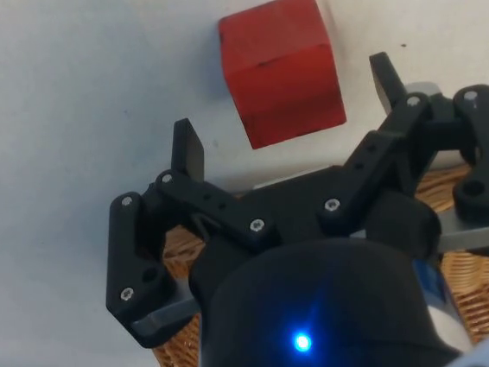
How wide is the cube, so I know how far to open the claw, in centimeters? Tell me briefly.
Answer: roughly 4.7 centimetres
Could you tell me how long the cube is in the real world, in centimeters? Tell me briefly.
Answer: Roughly 6.8 centimetres at its longest.
